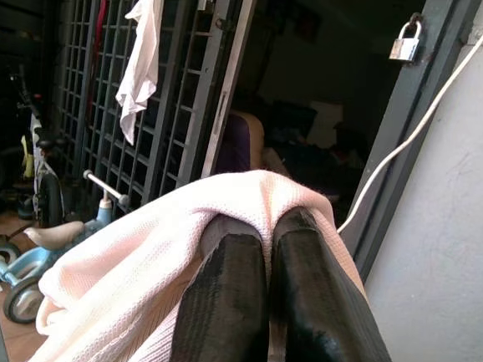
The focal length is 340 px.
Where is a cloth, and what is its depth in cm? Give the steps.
Pixel: (138, 83)
Endpoints: (126, 69), (157, 73)
Span in pixels = √((157 - 126)² + (73 - 69)²) = 31 px
Real span ≈ 11.2 cm
Distance = focal length · real span / span in pixels = 340 · 11.2 / 31 = 122.8 cm
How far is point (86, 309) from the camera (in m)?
0.10
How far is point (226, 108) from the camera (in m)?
1.28
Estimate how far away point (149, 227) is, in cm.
11.3
